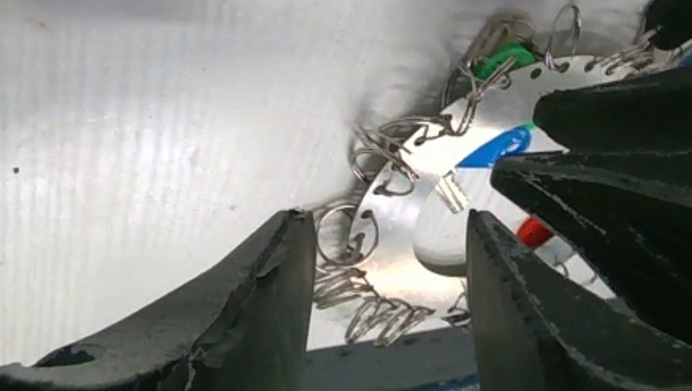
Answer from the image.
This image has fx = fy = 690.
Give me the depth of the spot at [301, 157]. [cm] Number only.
22.5

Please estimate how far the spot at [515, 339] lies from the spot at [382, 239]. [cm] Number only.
17.8

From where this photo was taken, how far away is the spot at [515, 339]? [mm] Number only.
88

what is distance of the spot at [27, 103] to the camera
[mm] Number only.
175

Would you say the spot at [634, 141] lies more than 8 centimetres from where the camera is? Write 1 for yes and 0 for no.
1

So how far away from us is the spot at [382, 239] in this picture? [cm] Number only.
26.7

